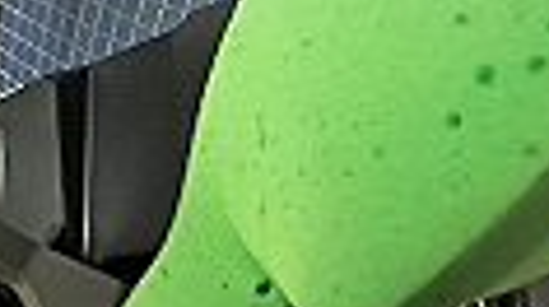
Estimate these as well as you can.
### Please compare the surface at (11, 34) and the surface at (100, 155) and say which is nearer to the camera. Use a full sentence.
The nearer to the camera, of the surface at (11, 34) and the surface at (100, 155), is the surface at (100, 155).

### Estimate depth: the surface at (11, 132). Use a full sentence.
The surface at (11, 132) appears at a camera distance of 51.9 cm.

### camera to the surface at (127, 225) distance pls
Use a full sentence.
As far as I can tell, the surface at (127, 225) is 45.5 cm from the camera.

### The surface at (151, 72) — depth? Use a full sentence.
As far as I can tell, the surface at (151, 72) is 45.2 cm from the camera.

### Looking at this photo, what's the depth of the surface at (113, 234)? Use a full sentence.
The image puts the surface at (113, 234) at a depth of 46.5 cm.

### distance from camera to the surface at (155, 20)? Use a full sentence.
The surface at (155, 20) appears at a camera distance of 73.0 cm.

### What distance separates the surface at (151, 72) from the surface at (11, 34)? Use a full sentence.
The actual distance between the surface at (151, 72) and the surface at (11, 34) is close to 74.4 cm.

